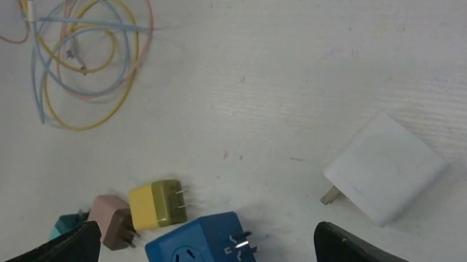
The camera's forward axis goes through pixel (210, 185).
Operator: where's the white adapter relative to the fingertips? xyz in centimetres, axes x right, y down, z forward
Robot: (11.0, -2.1, 8.3)
